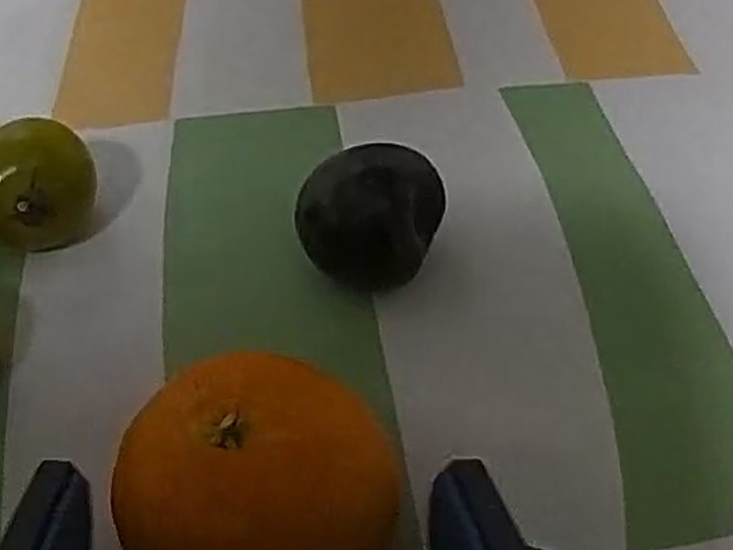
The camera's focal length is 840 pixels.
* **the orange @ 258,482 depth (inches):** 4.1
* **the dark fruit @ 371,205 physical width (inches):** 1.0
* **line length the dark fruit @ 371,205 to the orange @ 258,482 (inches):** 2.4
